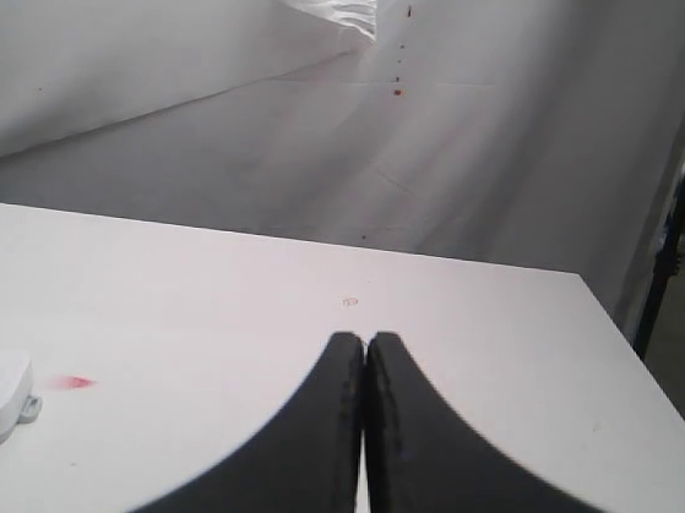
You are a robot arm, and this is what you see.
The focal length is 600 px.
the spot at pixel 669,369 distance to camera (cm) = 186.5
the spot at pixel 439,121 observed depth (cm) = 99.1
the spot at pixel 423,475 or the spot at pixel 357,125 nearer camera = spot at pixel 423,475
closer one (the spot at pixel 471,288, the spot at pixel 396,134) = spot at pixel 471,288
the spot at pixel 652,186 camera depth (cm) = 103.7
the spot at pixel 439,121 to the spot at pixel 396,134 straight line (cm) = 7.3
